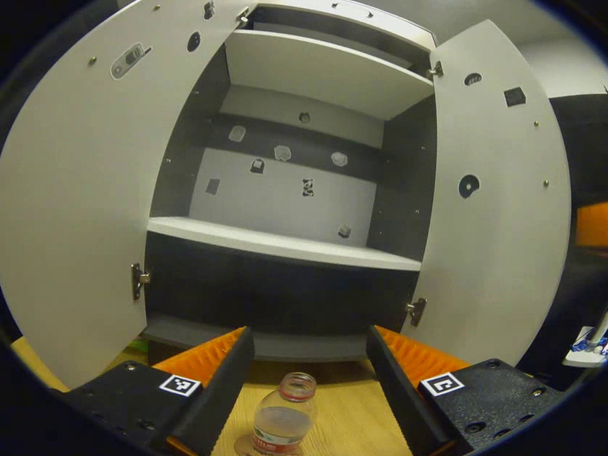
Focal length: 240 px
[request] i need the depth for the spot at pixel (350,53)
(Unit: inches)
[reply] 13.8in.
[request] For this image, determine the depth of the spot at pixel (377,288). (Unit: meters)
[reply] 0.500m.
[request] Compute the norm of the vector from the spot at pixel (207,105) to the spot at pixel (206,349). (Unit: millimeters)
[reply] 532mm.
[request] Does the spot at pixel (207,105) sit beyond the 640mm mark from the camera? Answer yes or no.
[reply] No.
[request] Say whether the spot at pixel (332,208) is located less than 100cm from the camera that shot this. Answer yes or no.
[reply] Yes.
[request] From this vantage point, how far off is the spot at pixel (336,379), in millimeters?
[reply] 410mm.
